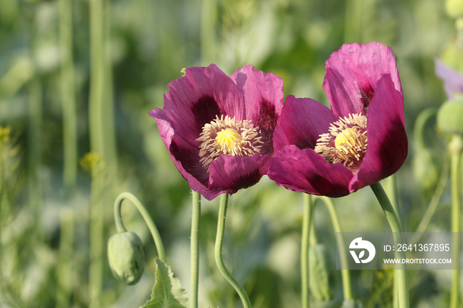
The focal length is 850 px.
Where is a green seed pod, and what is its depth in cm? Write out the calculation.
Position in the image: (319, 272)
Endpoints: (317, 244), (321, 300)
Size in the image = √((321 - 317)² + (300 - 244)²) = 56 px
Actual size ≈ 3.8 cm
Distance = focal length × actual size / size in the image = 850 × 3.8 / 56 = 57.7 cm
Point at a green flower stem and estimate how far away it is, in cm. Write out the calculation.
Position in the image: (341, 250)
Endpoints: (329, 198), (350, 299)
Size in the image = √((350 - 329)² + (299 - 198)²) = 103 px
Actual size ≈ 6.5 cm
Distance = focal length × actual size / size in the image = 850 × 6.5 / 103 = 53.6 cm
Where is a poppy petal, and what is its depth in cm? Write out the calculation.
Position in the image: (382, 136)
Endpoints: (373, 182), (390, 75)
Size in the image = √((390 - 373)² + (182 - 75)²) = 108 px
Actual size ≈ 5.4 cm
Distance = focal length × actual size / size in the image = 850 × 5.4 / 108 = 42.5 cm
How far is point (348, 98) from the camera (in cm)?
48.0
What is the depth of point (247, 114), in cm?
50.4
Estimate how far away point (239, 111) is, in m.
0.51
